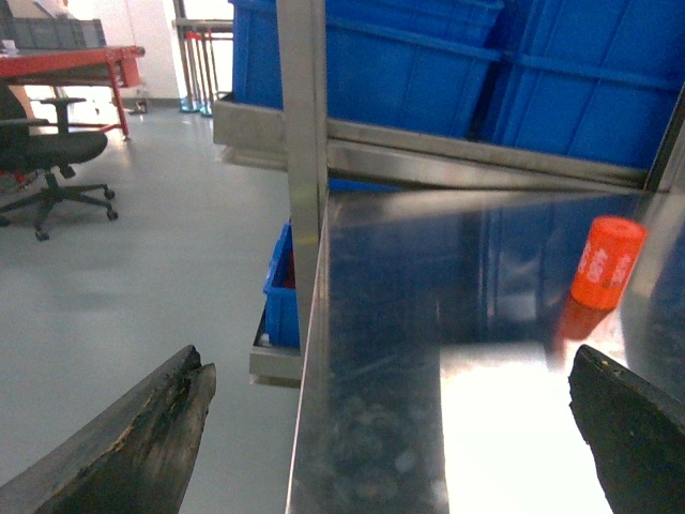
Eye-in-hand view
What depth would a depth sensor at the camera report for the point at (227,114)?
Looks like 0.689 metres.

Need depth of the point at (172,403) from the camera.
Looks like 0.083 metres.

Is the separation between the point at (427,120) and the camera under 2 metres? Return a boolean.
true

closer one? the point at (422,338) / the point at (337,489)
That would be the point at (337,489).

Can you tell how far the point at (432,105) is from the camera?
It's 0.790 metres away.

